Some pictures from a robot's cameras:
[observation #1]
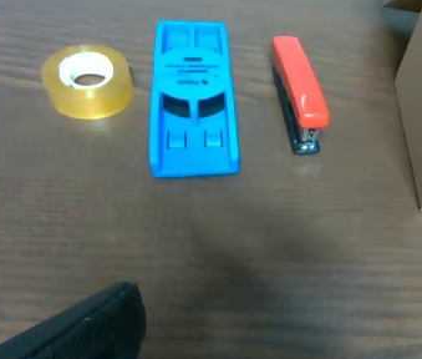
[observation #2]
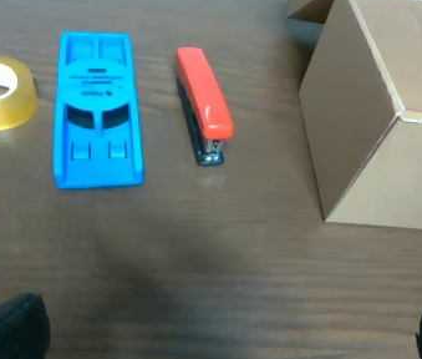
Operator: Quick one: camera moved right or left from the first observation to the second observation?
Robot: Right
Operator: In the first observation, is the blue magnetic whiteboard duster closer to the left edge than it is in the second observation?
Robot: No
